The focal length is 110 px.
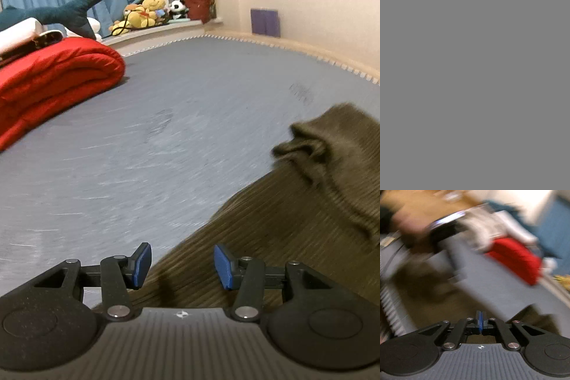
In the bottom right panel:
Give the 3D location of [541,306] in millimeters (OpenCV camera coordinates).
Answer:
(452, 147, 641)

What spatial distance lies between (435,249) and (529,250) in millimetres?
1000

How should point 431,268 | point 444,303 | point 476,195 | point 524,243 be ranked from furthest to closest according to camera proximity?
point 476,195 → point 524,243 → point 431,268 → point 444,303

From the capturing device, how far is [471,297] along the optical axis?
0.392 m

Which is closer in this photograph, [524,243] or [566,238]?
[524,243]

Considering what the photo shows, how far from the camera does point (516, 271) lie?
98.9cm

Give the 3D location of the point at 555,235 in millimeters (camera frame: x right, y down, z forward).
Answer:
(1483, -959, 1486)

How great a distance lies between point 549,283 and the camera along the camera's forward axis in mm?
1267

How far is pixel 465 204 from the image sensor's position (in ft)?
3.741

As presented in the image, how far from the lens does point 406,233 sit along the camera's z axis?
0.196 m

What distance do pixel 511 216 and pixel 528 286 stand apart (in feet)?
2.763

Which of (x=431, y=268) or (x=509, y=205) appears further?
(x=509, y=205)

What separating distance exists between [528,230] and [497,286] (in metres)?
0.869

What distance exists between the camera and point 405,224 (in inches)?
7.27

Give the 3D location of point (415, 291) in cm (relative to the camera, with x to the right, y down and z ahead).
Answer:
(-17.5, 1.8, 28.8)

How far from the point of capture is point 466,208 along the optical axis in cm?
118.1

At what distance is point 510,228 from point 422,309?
1116mm

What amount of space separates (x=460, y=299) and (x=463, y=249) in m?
0.640

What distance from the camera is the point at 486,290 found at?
0.505 m

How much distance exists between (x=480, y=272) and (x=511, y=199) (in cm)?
141.3

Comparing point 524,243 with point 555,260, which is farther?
point 555,260

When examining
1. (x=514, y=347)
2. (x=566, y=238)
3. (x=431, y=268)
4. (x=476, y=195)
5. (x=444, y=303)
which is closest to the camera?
(x=514, y=347)

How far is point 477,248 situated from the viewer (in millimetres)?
1105
